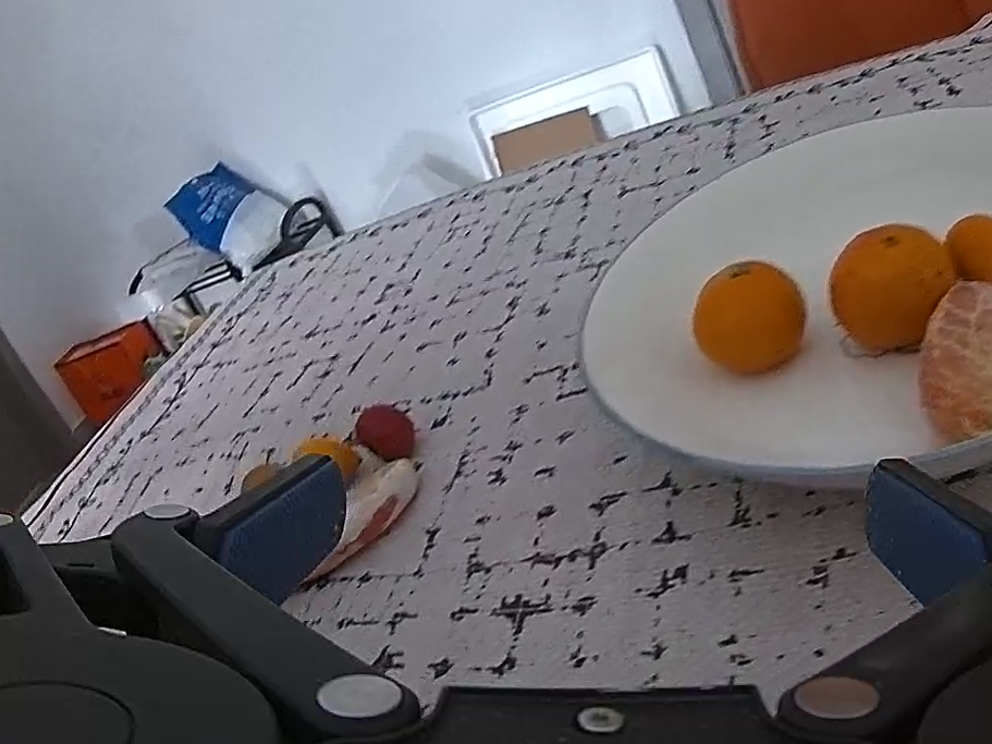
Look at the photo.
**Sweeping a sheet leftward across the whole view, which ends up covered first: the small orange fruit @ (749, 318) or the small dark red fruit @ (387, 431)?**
the small orange fruit

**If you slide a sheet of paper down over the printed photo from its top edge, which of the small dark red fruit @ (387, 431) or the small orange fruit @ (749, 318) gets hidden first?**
the small orange fruit

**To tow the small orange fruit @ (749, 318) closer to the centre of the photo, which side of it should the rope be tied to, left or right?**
left

